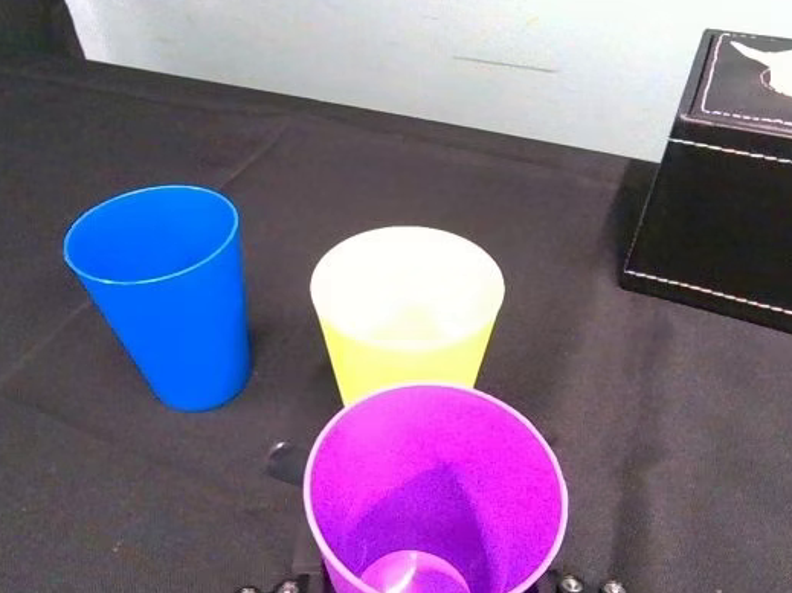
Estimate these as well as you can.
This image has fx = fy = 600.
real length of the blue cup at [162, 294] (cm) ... 9.2
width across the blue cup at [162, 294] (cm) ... 5.4
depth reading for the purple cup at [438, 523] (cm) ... 19.0
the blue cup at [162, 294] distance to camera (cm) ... 21.1
